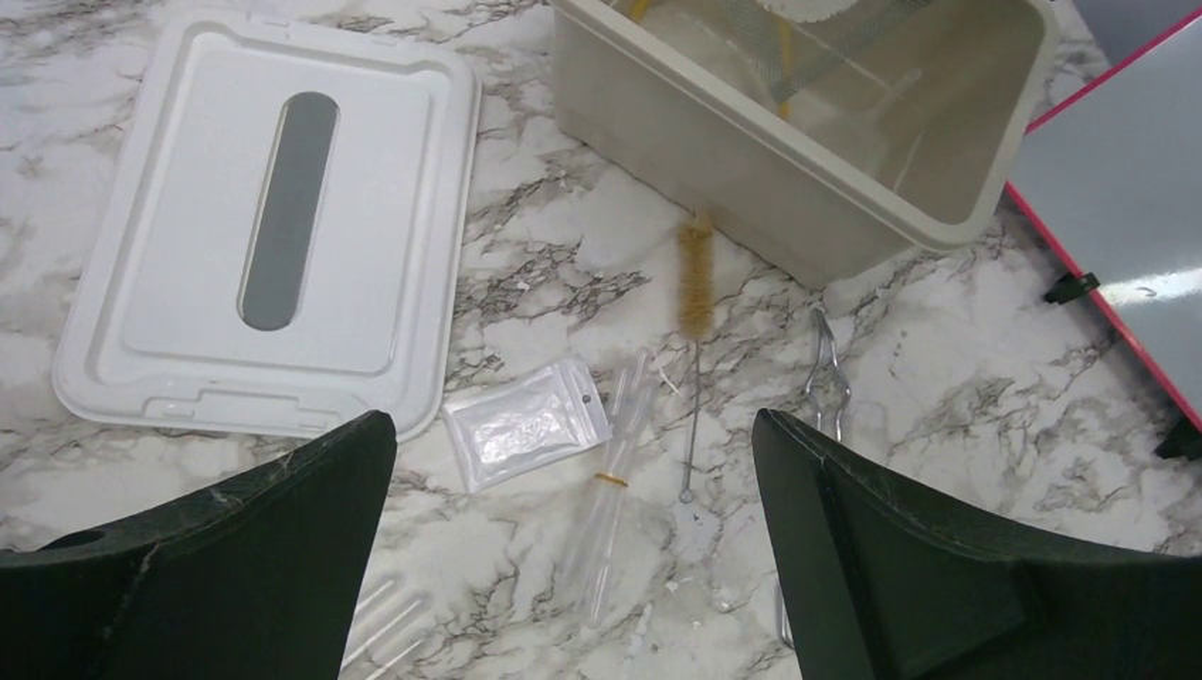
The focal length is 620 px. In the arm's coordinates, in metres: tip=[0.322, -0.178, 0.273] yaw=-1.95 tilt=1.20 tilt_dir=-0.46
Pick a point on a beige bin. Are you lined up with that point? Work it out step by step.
Beige bin: pixel (854, 180)
Where the gripper would land if it went straight down: (514, 502)
Offset right in the image ~ 0.165 m
Offset up in the image ~ 0.158 m
Image right, in the arm's axes = (cos(yaw), sin(yaw)) = (cos(-1.95), sin(-1.95)) = (-0.370, -0.929)
Image up, in the arm's axes = (-sin(yaw), cos(yaw)) = (0.929, -0.370)
Move = offset right * image right + offset up * image up = 0.165 * (-0.370, -0.929) + 0.158 * (0.929, -0.370) = (0.086, -0.212) m
Goal = tip + move = (0.322, -0.178) + (0.086, -0.212) = (0.408, -0.390) m
Length of the move = sqrt(0.086**2 + (-0.212)**2) = 0.229 m
Lined up (within 0.02 m)? 0.229 >= 0.02, so no
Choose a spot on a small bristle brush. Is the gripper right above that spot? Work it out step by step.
Small bristle brush: pixel (695, 237)
Where the gripper would land if it went straight down: (514, 502)
Offset right in the image ~ 0.121 m
Offset up in the image ~ 0.186 m
Image right, in the arm's axes = (cos(yaw), sin(yaw)) = (cos(-1.95), sin(-1.95)) = (-0.370, -0.929)
Image up, in the arm's axes = (-sin(yaw), cos(yaw)) = (0.929, -0.370)
Move = offset right * image right + offset up * image up = 0.121 * (-0.370, -0.929) + 0.186 * (0.929, -0.370) = (0.128, -0.181) m
Goal = tip + move = (0.322, -0.178) + (0.128, -0.181) = (0.450, -0.359) m
Length of the move = sqrt(0.128**2 + (-0.181)**2) = 0.222 m
Lined up (within 0.02 m)? 0.222 >= 0.02, so no
